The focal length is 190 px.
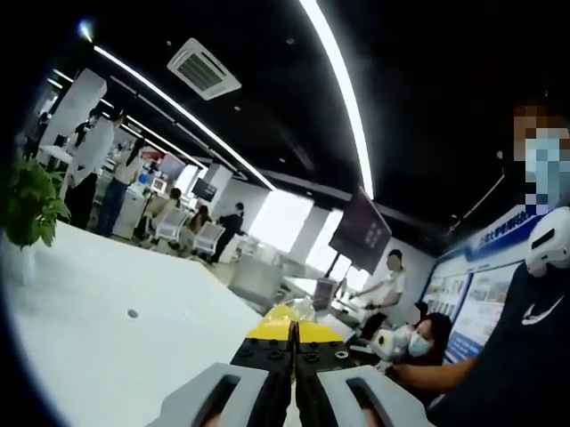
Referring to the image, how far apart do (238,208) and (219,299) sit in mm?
3067

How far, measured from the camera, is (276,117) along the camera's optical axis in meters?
2.625

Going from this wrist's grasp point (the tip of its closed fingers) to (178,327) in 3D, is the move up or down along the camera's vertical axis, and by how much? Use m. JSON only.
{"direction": "down", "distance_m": 0.275}

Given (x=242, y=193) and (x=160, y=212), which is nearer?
(x=160, y=212)

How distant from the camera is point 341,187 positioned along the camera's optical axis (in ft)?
13.516

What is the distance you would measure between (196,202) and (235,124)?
177.3 centimetres

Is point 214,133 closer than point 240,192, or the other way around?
point 214,133

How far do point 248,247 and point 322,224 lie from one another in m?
2.096

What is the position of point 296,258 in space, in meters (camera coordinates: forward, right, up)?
(5.125, 0.023, -0.694)

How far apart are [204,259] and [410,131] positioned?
4.053 meters

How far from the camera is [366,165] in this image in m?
2.185

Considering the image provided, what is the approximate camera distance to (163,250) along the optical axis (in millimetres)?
2655

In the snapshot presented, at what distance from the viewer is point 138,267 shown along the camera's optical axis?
65.1 centimetres

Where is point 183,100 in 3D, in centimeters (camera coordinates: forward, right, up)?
(258.2, -227.8, 270.3)

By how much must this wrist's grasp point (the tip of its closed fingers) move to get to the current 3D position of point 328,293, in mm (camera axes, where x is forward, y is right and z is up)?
(1006, 209, -327)

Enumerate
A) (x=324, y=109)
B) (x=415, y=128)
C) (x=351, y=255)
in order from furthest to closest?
(x=324, y=109) → (x=415, y=128) → (x=351, y=255)

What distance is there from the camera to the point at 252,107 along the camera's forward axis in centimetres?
248.4

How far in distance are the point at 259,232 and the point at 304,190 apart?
1862 millimetres

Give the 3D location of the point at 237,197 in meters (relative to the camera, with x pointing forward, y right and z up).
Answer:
(6.348, -2.041, 1.238)

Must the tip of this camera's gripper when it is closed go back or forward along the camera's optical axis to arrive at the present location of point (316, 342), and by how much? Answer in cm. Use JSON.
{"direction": "back", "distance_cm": 4.6}

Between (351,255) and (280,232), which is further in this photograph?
(280,232)

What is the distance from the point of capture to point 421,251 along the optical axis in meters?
3.829

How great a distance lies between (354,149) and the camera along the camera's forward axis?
2.646 m

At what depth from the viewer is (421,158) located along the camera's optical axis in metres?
1.942

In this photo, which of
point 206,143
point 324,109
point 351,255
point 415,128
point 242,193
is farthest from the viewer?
point 242,193

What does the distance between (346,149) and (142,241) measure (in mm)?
3721

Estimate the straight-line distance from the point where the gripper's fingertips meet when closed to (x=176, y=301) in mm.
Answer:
755
